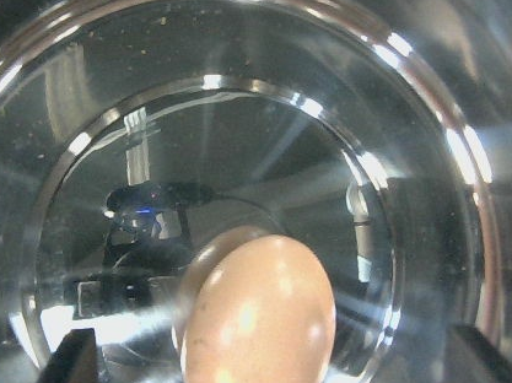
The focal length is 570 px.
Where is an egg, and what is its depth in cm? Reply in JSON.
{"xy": [259, 330], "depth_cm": 16.3}
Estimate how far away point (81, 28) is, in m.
0.171
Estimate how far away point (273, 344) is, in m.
0.164
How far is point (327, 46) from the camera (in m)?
0.191
